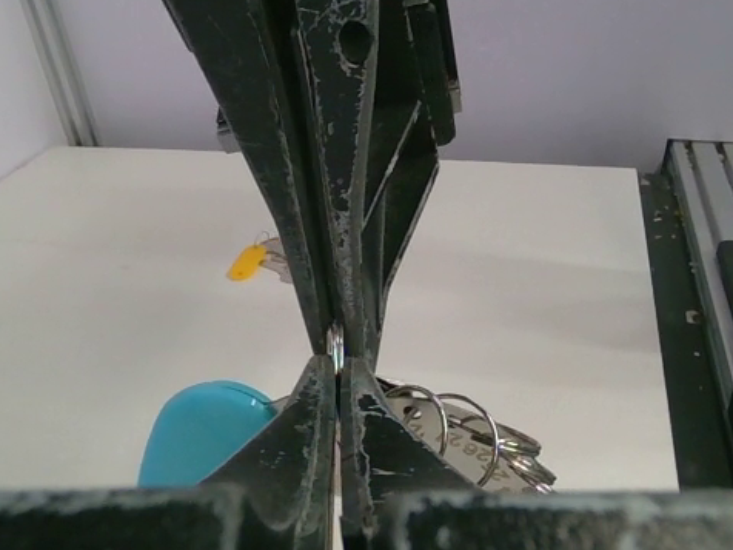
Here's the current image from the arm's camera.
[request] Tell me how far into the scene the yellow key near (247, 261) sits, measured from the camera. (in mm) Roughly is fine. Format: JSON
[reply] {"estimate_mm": 577}
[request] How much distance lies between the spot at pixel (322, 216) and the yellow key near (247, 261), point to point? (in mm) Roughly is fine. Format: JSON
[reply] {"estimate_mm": 427}
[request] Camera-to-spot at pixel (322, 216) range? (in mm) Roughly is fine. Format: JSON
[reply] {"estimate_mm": 160}
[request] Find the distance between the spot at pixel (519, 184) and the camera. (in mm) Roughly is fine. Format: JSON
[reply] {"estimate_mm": 672}
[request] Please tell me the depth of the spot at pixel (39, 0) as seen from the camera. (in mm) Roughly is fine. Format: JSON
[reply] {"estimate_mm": 787}
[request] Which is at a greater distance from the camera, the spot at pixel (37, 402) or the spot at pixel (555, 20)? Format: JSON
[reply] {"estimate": "spot at pixel (555, 20)"}
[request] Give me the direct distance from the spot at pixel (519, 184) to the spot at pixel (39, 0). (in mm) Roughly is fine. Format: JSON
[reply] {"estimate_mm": 604}
